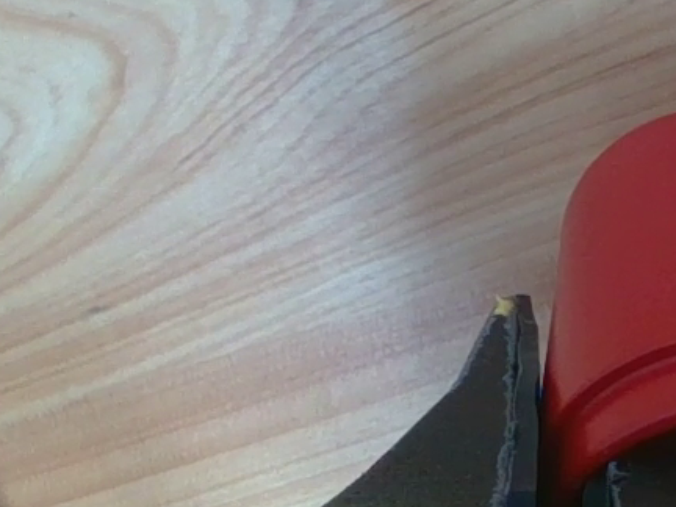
How far off is the spot at pixel 39,473 from whoever took this picture, in mm?
Answer:
About 223 mm
Would you say the spot at pixel 672,504 or the spot at pixel 210,266 is farther from the camera?
Answer:
The spot at pixel 210,266
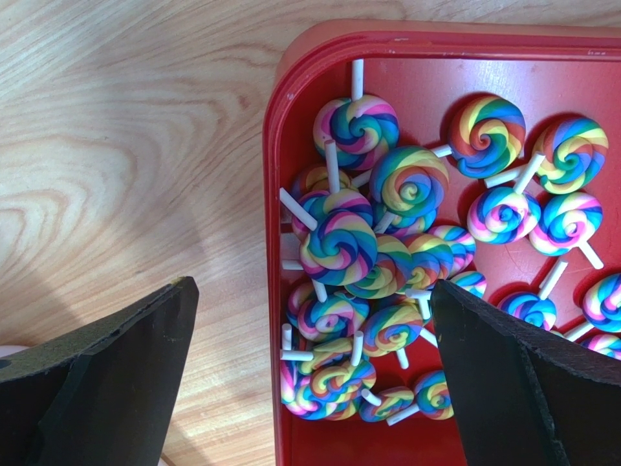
How far off is the spot at pixel 148,323 from whoever took this picture, in mm?
Answer:
About 106 mm
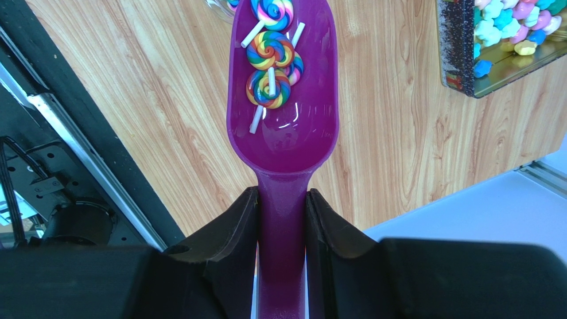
How far off is the spot at pixel 265,199 from whoever took this picture, in mm?
Answer:
About 124 mm
